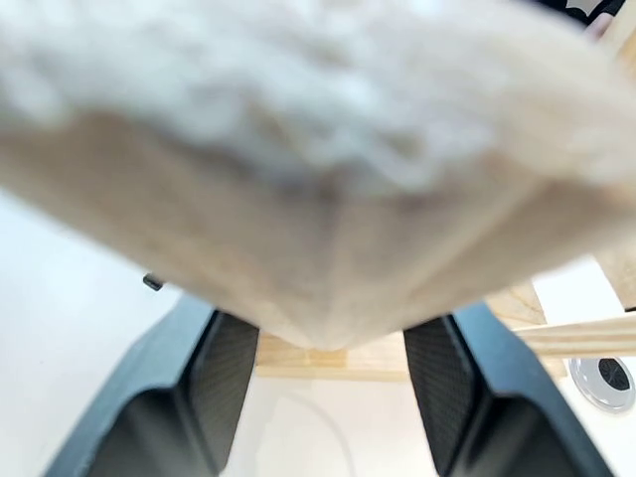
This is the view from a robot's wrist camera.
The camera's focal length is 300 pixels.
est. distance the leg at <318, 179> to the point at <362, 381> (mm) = 215
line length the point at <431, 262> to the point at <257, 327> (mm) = 51
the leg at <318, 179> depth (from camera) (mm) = 44
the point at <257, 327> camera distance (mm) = 83
